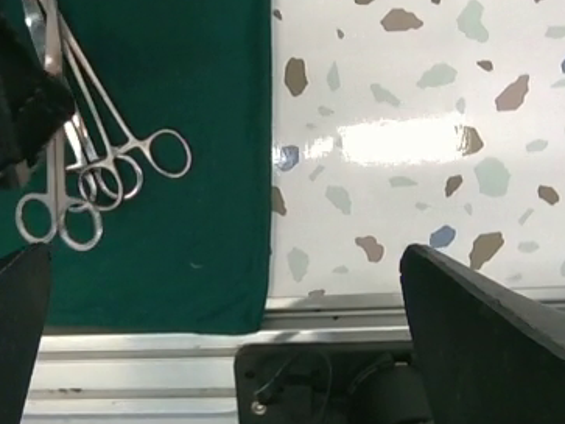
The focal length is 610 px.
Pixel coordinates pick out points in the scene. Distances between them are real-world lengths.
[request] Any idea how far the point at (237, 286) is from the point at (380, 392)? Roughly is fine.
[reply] Around 10 cm
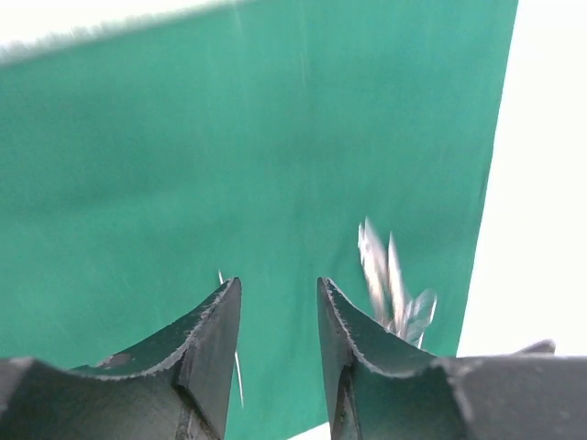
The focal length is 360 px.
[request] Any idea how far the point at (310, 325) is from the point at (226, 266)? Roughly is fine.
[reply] Around 10 cm
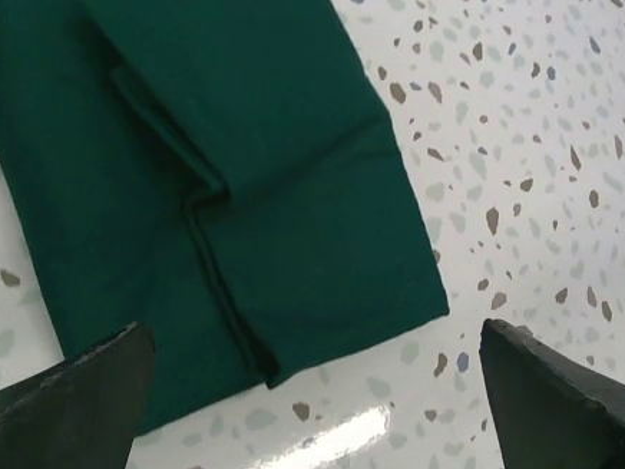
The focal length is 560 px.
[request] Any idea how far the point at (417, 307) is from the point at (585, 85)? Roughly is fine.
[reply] Around 34 cm
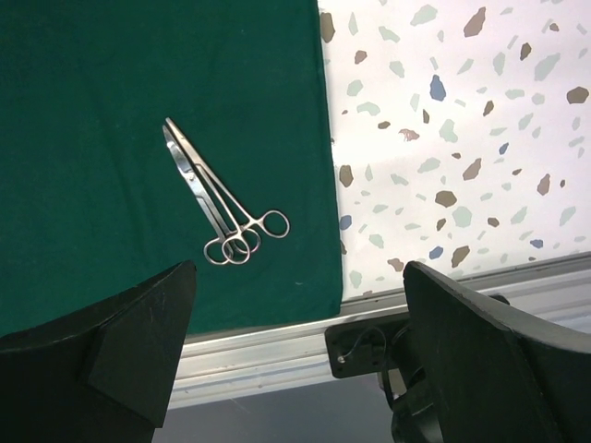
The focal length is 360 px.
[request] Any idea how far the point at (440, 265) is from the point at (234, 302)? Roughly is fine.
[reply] Around 21 cm
